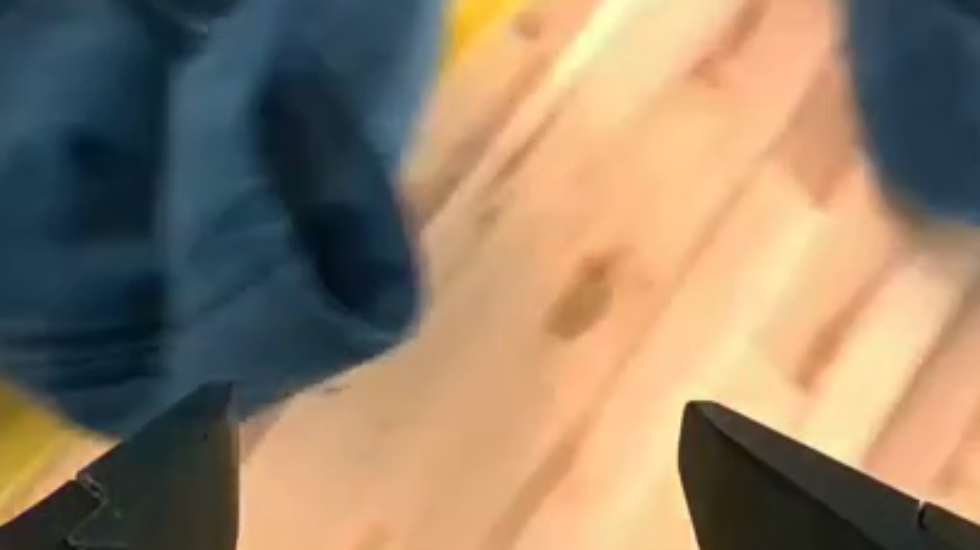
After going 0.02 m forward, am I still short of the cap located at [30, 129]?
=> yes
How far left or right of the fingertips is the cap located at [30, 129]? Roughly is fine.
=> 3 in left
